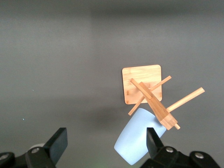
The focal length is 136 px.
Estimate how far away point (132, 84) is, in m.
0.579
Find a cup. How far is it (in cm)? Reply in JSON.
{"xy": [134, 140], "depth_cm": 27.6}
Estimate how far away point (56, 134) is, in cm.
13.3
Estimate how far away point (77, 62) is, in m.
0.581
